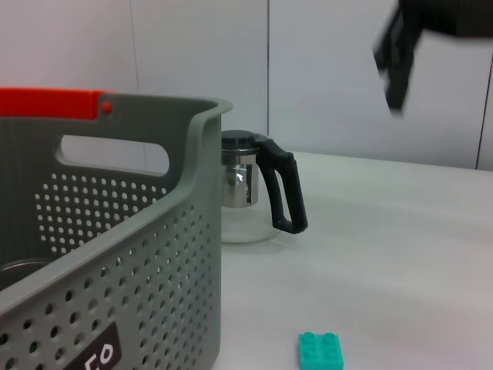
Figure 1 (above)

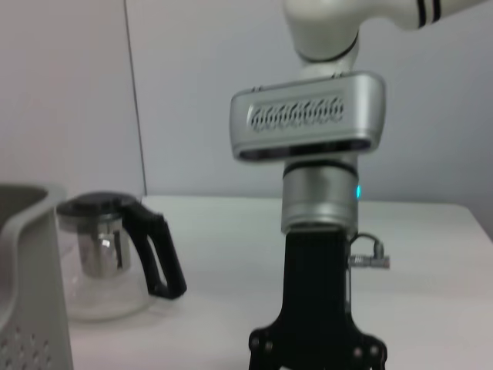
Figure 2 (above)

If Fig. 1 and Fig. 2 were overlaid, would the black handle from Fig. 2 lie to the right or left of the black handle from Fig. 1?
left

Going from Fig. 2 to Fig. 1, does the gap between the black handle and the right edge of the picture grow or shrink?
shrink

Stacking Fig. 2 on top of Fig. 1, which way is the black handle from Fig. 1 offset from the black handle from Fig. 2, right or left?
right

